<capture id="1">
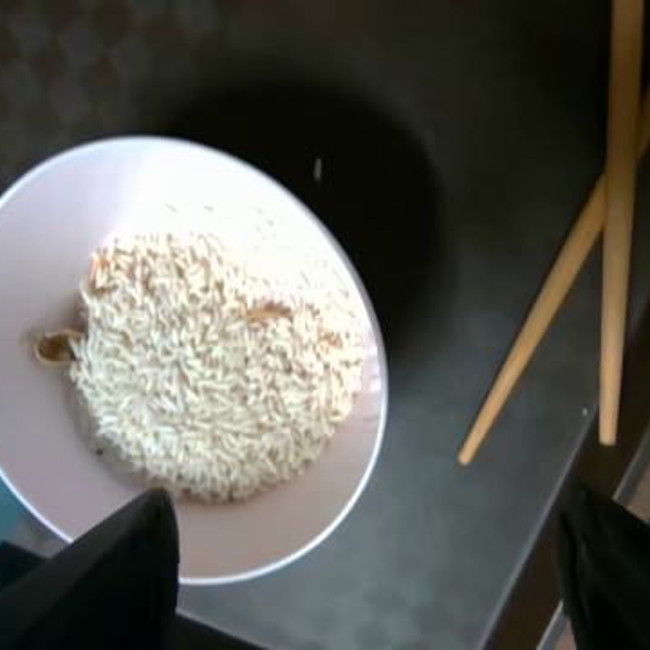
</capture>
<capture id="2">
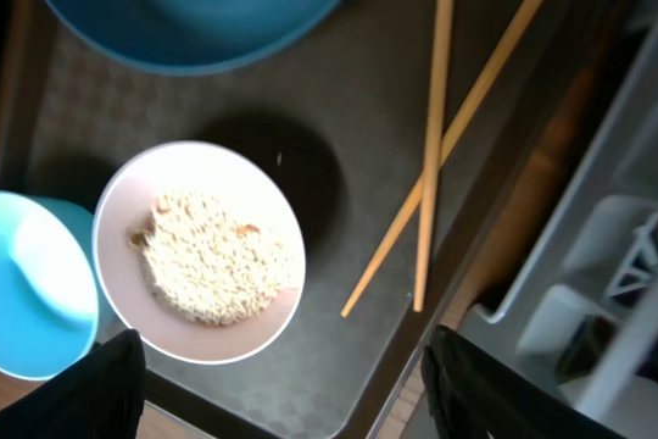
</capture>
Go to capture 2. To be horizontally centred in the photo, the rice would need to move right.
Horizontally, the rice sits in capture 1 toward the left.
